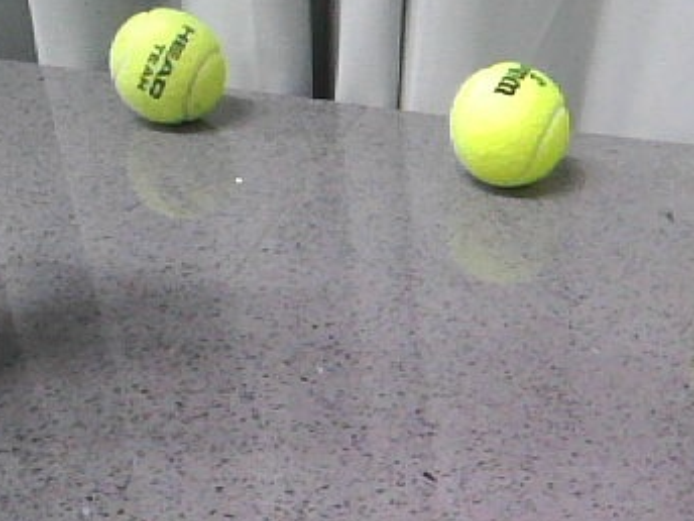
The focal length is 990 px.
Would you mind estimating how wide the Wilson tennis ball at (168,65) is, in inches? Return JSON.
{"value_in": 2.6}
